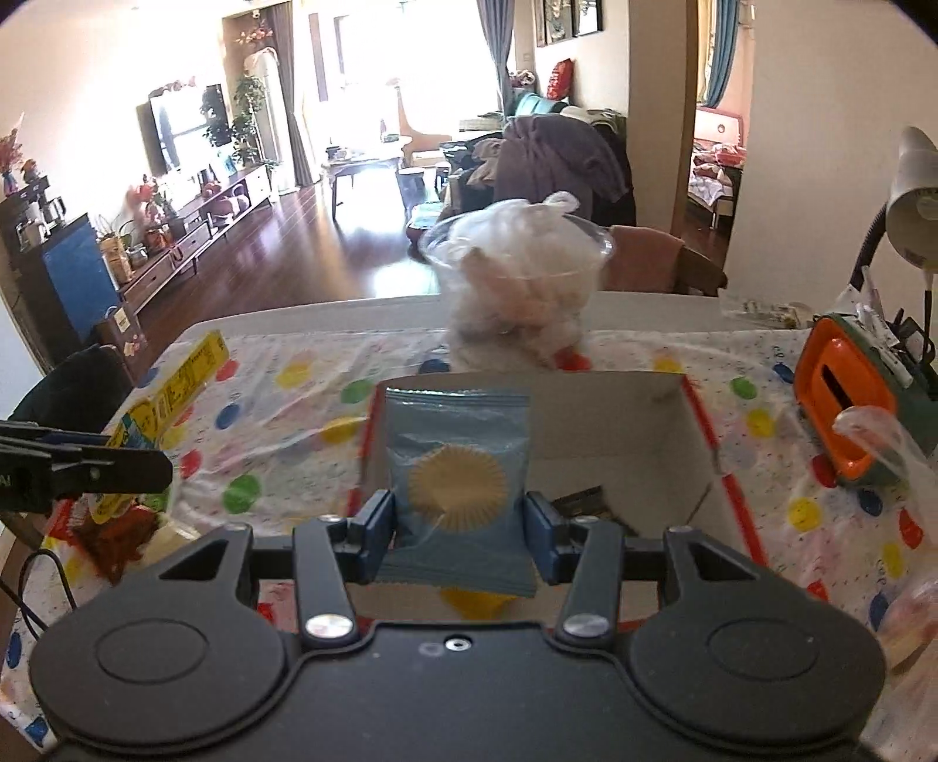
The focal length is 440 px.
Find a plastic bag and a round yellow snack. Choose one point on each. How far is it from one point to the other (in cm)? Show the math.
Plastic bag: pixel (457, 448), depth ≈ 14.9 cm
Round yellow snack: pixel (457, 485), depth ≈ 14.0 cm
Gap in the image plane ≈ 1.1 cm
Depth gap = 14.9 - 14.0 = 0.9 cm
Distance = sqrt(gap in the image plane^2 + depth gap^2) = sqrt(1.1^2 + 0.9^2) = 1.4 cm
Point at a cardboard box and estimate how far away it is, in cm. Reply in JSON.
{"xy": [630, 432], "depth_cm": 41.0}
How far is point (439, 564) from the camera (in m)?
0.130
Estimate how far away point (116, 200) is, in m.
2.129
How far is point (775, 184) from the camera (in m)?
0.776
